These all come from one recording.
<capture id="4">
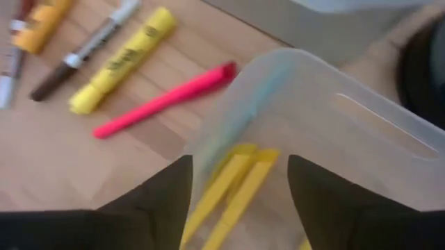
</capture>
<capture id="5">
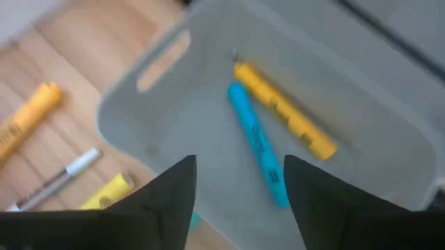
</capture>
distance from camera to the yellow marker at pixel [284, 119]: 8.5 inches
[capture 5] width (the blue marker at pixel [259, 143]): 0.7 inches
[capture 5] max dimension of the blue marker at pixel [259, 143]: 4.9 inches
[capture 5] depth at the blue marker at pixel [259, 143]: 8.2 inches
